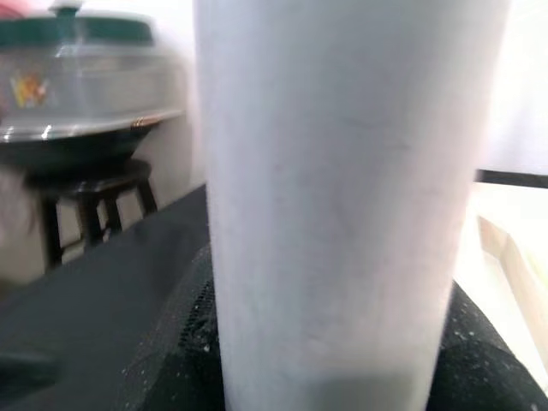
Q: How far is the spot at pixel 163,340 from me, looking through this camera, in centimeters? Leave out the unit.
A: 6.2
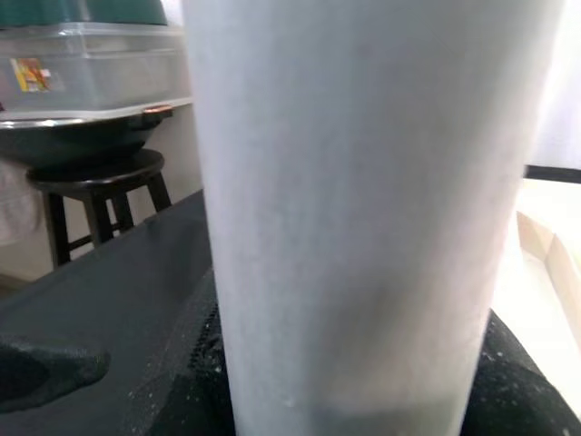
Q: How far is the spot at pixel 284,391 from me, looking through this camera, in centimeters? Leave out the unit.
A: 5.7
